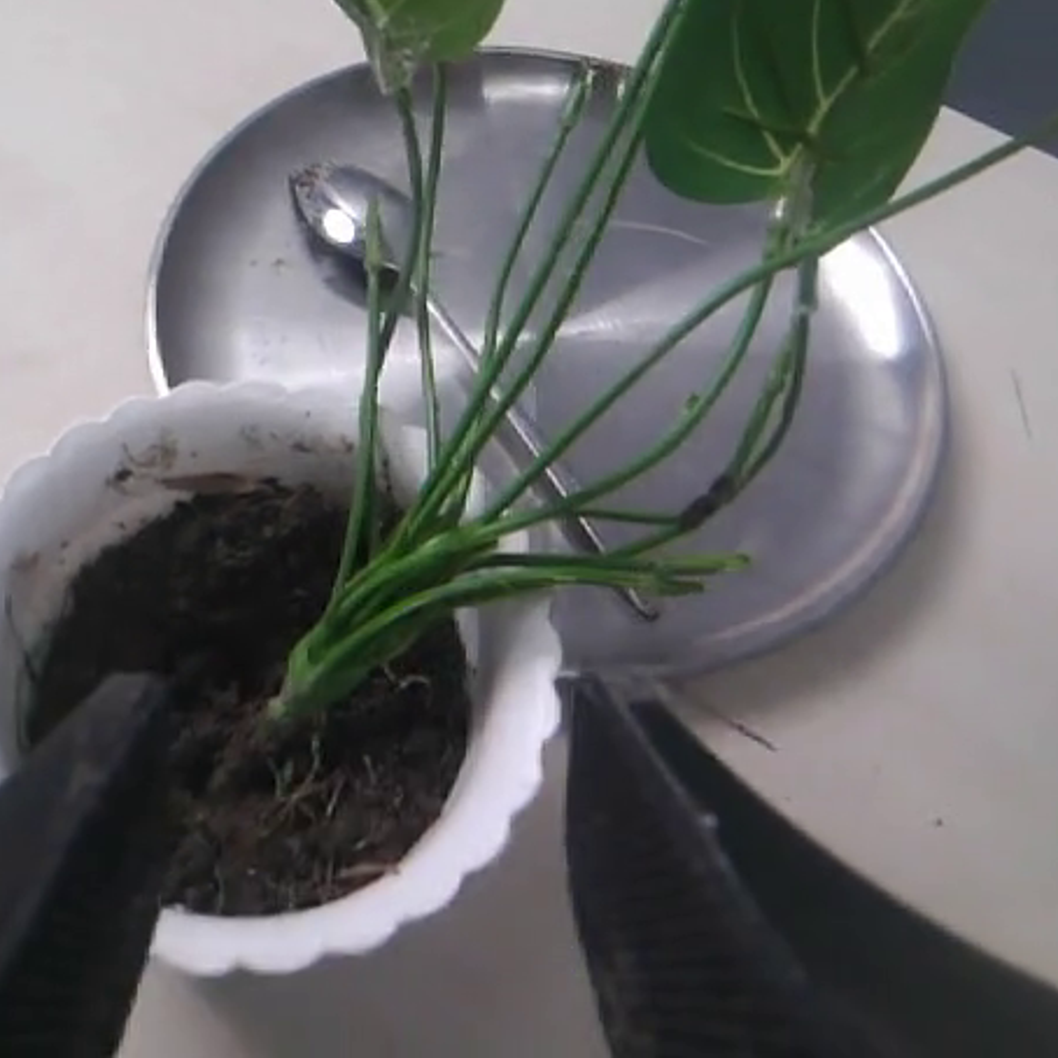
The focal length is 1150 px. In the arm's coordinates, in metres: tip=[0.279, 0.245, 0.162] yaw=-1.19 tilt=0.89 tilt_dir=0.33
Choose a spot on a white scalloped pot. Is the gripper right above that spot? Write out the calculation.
White scalloped pot: pixel (513, 744)
Going straight down, the gripper lands at: (332, 915)
Offset right in the picture ≈ 0.034 m
Offset up in the picture ≈ 0.032 m
Picture right, in the arm's axes = (cos(yaw), sin(yaw)) = (cos(-1.19), sin(-1.19)) = (0.372, -0.928)
Picture up, in the arm's axes = (-sin(yaw), cos(yaw)) = (0.928, 0.372)
Move = offset right × picture right + offset up × picture up = 0.034 × (0.372, -0.928) + 0.032 × (0.928, 0.372) = (0.042, -0.020) m
Goal = tip + move = (0.279, 0.245) + (0.042, -0.020) = (0.321, 0.225) m
Distance to move = √(0.042² + (-0.020)²) = 0.047 m
Lined up (within 0.02 m)? 0.047 ≥ 0.02, so no
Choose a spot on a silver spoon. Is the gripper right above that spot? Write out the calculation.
Silver spoon: pixel (341, 201)
Going straight down, the gripper lands at: (332, 915)
Offset right in the picture ≈ 0.000 m
Offset up in the picture ≈ 0.245 m
Picture right, in the arm's axes = (cos(yaw), sin(yaw)) = (cos(-1.19), sin(-1.19)) = (0.372, -0.928)
Picture up, in the arm's axes = (-sin(yaw), cos(yaw)) = (0.928, 0.372)
Move = offset right × picture right + offset up × picture up = 0.000 × (0.372, -0.928) + 0.245 × (0.928, 0.372) = (0.227, 0.091) m
Goal = tip + move = (0.279, 0.245) + (0.227, 0.091) = (0.506, 0.336) m
Distance to move = √(0.227² + 0.091²) = 0.245 m
Lined up (within 0.02 m)? 0.245 ≥ 0.02, so no
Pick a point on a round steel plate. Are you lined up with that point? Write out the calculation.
Round steel plate: pixel (851, 429)
Going straight down, the gripper lands at: (332, 915)
Offset right in the picture ≈ 0.168 m
Offset up in the picture ≈ 0.163 m
Picture right, in the arm's axes = (cos(yaw), sin(yaw)) = (cos(-1.19), sin(-1.19)) = (0.372, -0.928)
Picture up, in the arm's axes = (-sin(yaw), cos(yaw)) = (0.928, 0.372)
Move = offset right × picture right + offset up × picture up = 0.168 × (0.372, -0.928) + 0.163 × (0.928, 0.372) = (0.214, -0.095) m
Goal = tip + move = (0.279, 0.245) + (0.214, -0.095) = (0.493, 0.150) m
Distance to move = √(0.214² + (-0.095)²) = 0.234 m
Lined up (within 0.02 m)? 0.234 ≥ 0.02, so no
